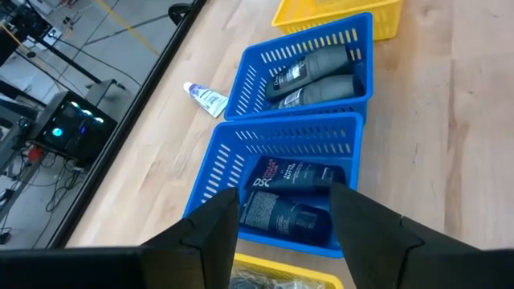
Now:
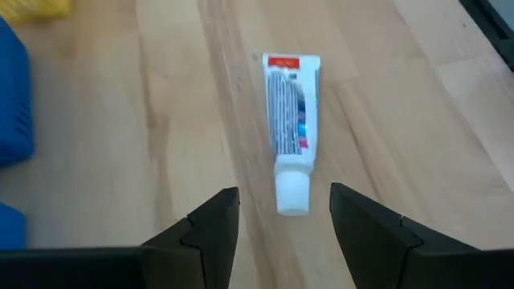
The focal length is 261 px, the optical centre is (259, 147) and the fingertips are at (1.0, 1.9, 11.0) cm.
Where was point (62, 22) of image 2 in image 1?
[387, 44]
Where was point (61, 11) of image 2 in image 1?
[389, 37]
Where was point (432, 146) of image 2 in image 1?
out of view
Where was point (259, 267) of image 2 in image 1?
out of view
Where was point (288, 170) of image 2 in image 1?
out of view
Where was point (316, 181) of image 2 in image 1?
out of view
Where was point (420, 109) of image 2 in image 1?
out of view
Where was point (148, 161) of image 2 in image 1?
[444, 150]
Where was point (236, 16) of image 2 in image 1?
out of view
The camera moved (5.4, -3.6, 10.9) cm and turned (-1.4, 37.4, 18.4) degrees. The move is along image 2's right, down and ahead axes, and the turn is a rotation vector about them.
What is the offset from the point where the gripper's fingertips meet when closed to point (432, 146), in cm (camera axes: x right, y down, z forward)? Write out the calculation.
Same point in image 1: out of view, so can't triangulate
Depth: about 14.7 cm
Right of the camera: about 9.9 cm
Down from the camera: about 0.0 cm
From the fingertips = (right, down, depth) - fingertips = (9.9, 0.0, 14.7) - (1.0, 1.9, 11.0) = (8.9, -1.9, 3.7) cm
Would the fingertips close on that exact spot? no
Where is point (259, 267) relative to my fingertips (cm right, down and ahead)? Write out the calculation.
Same point in image 1: out of view, so can't triangulate
Depth: about 13.0 cm
Right of the camera = (x - centre x) * depth / focal length = (259 - 259) * 13.0 / 261 = 0.0 cm
Down from the camera = (y - centre y) * depth / focal length = (267 - 147) * 13.0 / 261 = 6.0 cm
From the fingertips = (right, down, depth) - fingertips = (0.0, 6.0, 13.0) - (1.0, 1.9, 11.0) = (-1.0, 4.1, 2.0) cm
Would the fingertips close on that exact spot? no
